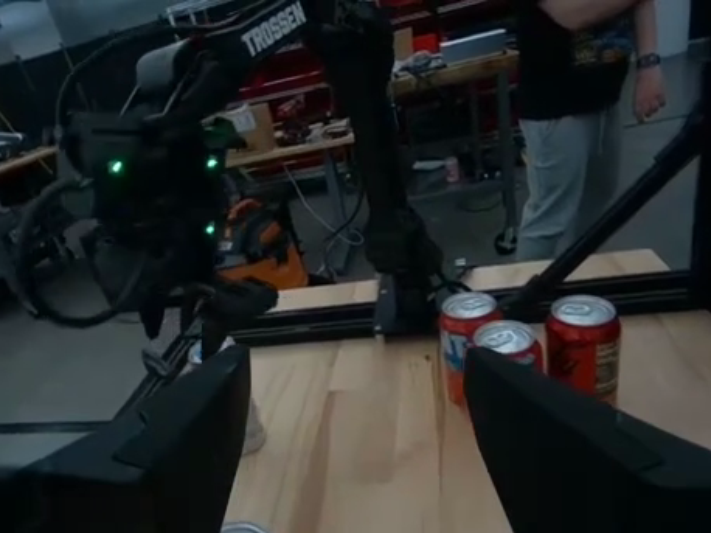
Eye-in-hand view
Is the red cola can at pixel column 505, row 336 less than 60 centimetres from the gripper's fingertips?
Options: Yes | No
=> Yes
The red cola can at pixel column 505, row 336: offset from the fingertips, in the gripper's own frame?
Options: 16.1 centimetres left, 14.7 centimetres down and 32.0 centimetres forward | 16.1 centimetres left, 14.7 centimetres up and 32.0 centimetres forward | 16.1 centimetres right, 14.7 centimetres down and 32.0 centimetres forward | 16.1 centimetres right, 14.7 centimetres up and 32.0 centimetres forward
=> 16.1 centimetres right, 14.7 centimetres down and 32.0 centimetres forward
